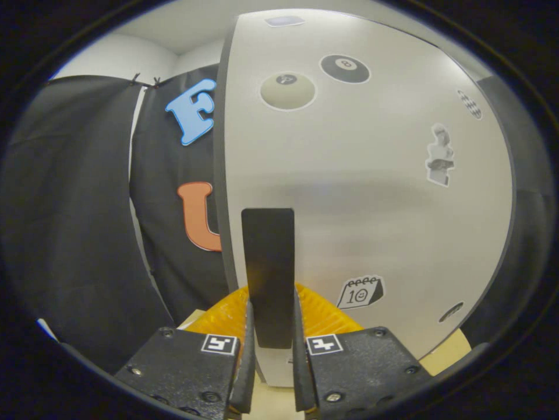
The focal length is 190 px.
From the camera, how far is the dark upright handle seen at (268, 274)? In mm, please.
The camera is 112 millimetres from the dark upright handle seen at (268, 274).
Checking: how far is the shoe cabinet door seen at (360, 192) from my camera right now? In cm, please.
15.2 centimetres from the camera.
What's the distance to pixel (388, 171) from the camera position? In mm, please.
145 millimetres or so.
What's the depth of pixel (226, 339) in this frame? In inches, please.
Around 2.3 inches.
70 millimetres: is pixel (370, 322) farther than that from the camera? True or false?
true
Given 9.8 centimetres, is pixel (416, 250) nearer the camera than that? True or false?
false
